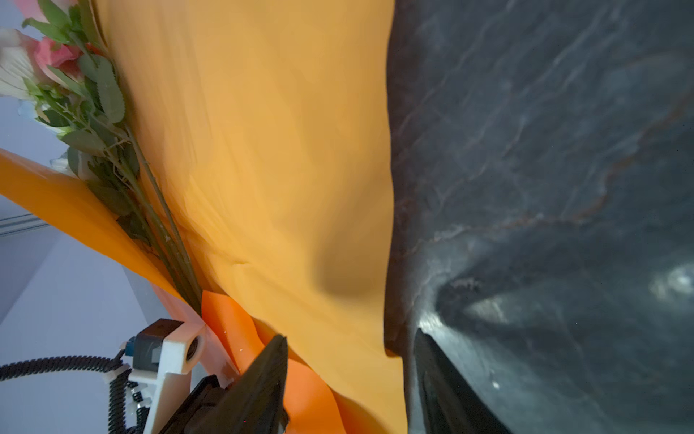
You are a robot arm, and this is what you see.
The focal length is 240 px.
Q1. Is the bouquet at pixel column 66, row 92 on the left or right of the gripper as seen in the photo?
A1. Left

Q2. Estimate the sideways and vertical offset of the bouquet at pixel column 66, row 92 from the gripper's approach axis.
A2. Left 31.6 centimeters, then up 7.4 centimeters

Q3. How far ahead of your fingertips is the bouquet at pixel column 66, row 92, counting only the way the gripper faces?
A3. About 24.1 centimeters

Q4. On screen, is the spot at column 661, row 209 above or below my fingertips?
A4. Above

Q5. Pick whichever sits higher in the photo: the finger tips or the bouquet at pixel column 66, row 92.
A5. The bouquet at pixel column 66, row 92

